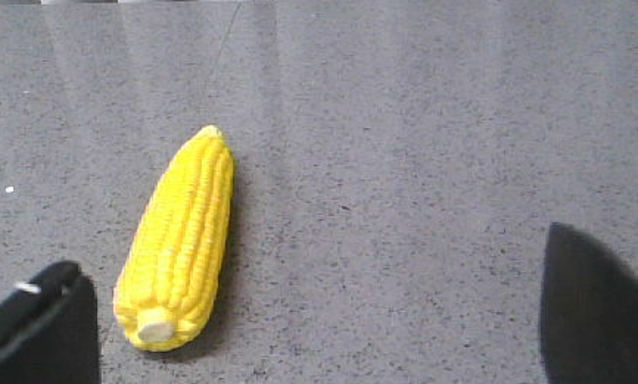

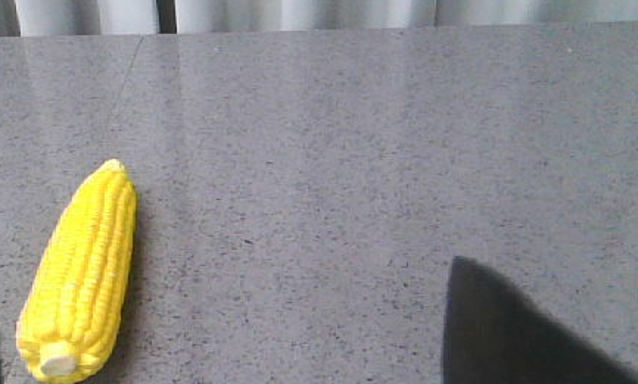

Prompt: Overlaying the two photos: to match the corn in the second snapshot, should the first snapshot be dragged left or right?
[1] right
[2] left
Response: 2

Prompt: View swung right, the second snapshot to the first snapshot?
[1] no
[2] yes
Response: 1

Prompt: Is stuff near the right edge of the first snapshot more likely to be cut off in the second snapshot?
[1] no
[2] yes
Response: 1

